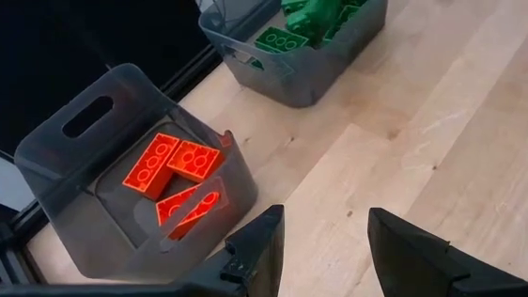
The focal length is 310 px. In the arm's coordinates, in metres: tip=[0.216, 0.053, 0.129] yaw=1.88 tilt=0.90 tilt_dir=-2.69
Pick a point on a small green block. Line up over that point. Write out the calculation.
Small green block: at (277, 40)
Where the gripper would land: (345, 293)
Offset right in the image ≈ -0.057 m
Offset up in the image ≈ 0.273 m
Image right, in the arm's axes = (cos(yaw), sin(yaw)) = (cos(1.88), sin(1.88)) = (-0.304, 0.953)
Image up, in the arm's axes = (-sin(yaw), cos(yaw)) = (-0.953, -0.304)
Move = offset right * image right + offset up * image up = -0.057 * (-0.304, 0.953) + 0.273 * (-0.953, -0.304) = (-0.243, -0.137) m
New position = tip + move = (0.216, 0.053) + (-0.243, -0.137) = (-0.027, -0.084) m
Distance to move = sqrt((-0.243)^2 + (-0.137)^2) = 0.279 m
Lined up before the move (within 0.02 m)? 0.279 >= 0.02, so no
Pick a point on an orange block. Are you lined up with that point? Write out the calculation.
Orange block: at (149, 175)
Where the gripper would land: (345, 293)
Offset right in the image ≈ -0.180 m
Offset up in the image ≈ 0.108 m
Image right, in the arm's axes = (cos(yaw), sin(yaw)) = (cos(1.88), sin(1.88)) = (-0.304, 0.953)
Image up, in the arm's axes = (-sin(yaw), cos(yaw)) = (-0.953, -0.304)
Move = offset right * image right + offset up * image up = -0.180 * (-0.304, 0.953) + 0.108 * (-0.953, -0.304) = (-0.048, -0.204) m
New position = tip + move = (0.216, 0.053) + (-0.048, -0.204) = (0.168, -0.151) m
Distance to move = sqrt((-0.048)^2 + (-0.204)^2) = 0.210 m
Lined up (within 0.02 m)? 0.210 >= 0.02, so no
